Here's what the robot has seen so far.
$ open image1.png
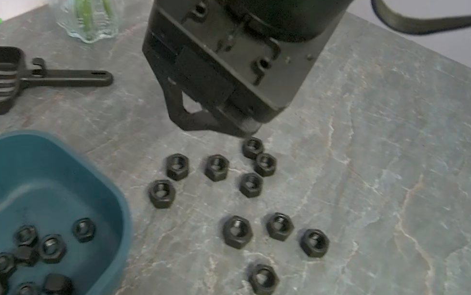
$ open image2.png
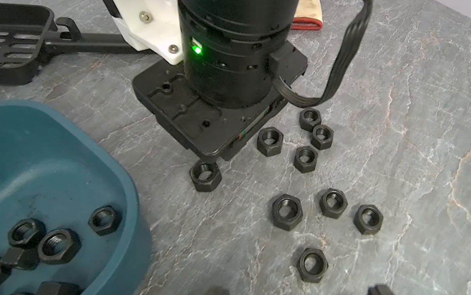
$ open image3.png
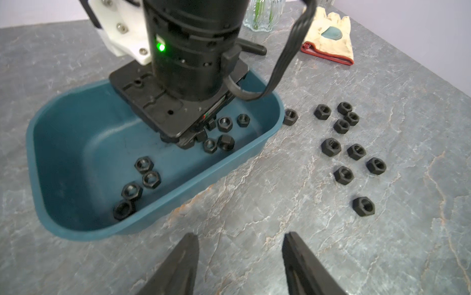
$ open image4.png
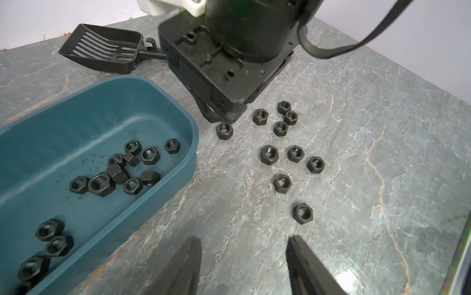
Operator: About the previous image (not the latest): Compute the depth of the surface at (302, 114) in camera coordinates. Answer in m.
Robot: Looks like 0.298 meters.
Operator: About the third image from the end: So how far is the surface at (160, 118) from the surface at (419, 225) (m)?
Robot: Somewhere around 0.219 meters.
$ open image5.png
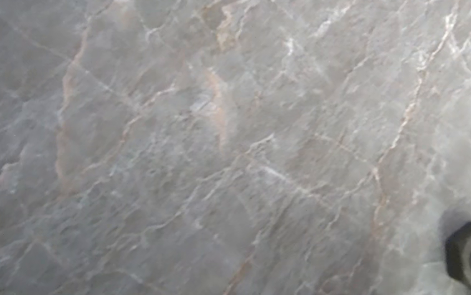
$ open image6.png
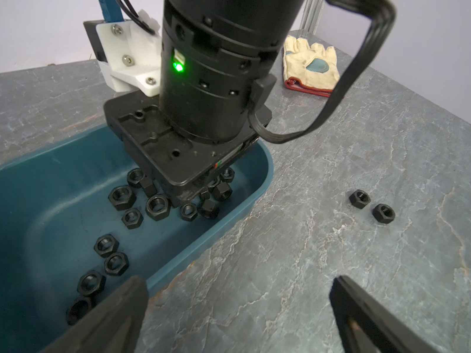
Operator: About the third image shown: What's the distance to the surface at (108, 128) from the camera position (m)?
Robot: It's about 0.233 meters away.
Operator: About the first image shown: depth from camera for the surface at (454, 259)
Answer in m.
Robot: Looks like 0.344 meters.
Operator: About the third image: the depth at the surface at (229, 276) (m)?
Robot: Looks like 0.173 meters.
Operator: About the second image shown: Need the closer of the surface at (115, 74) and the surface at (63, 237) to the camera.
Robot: The surface at (63, 237), I think.
